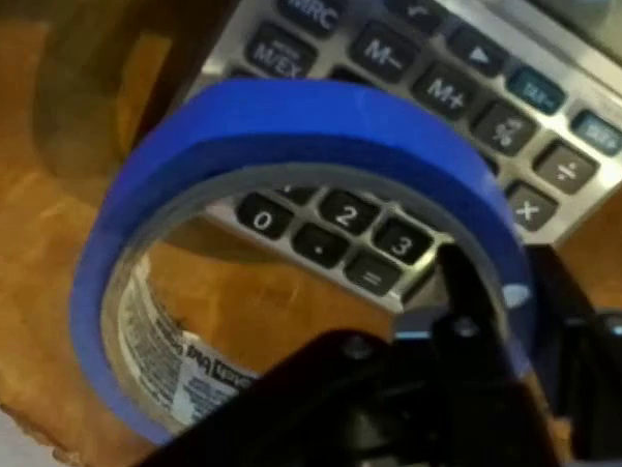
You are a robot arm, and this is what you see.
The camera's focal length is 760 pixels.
camera depth of pixel <126, 5> (millimetres): 177
Euclidean distance pixel <567, 406> to pixel <88, 291> (millimetres): 96
estimated 3D distance, pixel <528, 347> to pixel <213, 332> (millimetres): 92
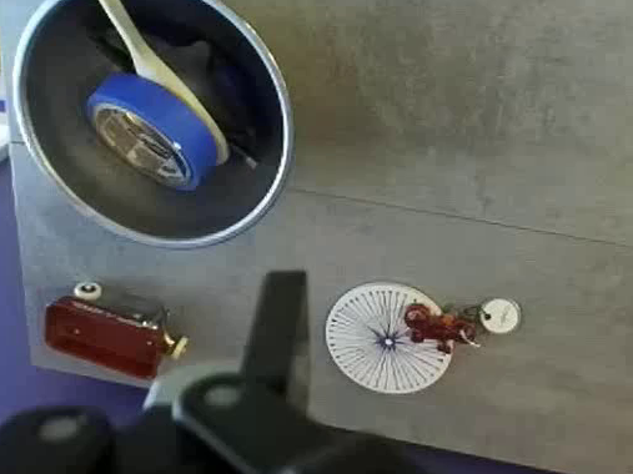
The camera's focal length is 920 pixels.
camera depth of the silver bowl near <56, 91> (millimetres): 656
Euclidean distance pixel <164, 417> to pixel <199, 438> (millimetres): 12
estimated 3D distance, the red toy wagon near <107, 336> to the grey counter near <549, 48> (millimetres): 433
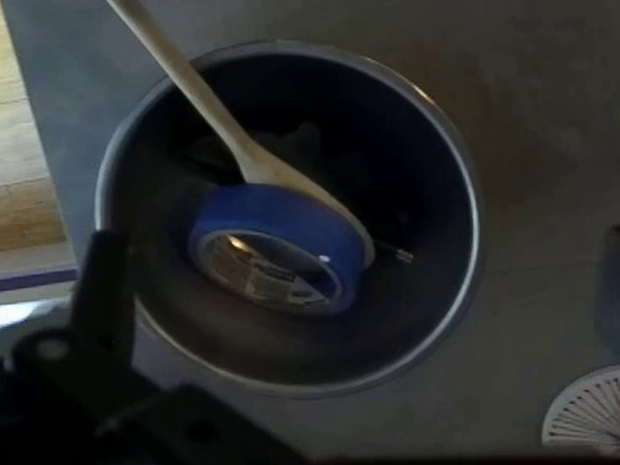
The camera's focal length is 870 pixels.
camera depth of the blue masking tape near <258, 210> (millimetres): 436
Euclidean distance pixel <426, 296> to the silver bowl near <293, 357> (millimetres): 80
estimated 3D distance, the wooden spoon near <150, 27> to the blue masking tape near <258, 210> (millimetres): 109
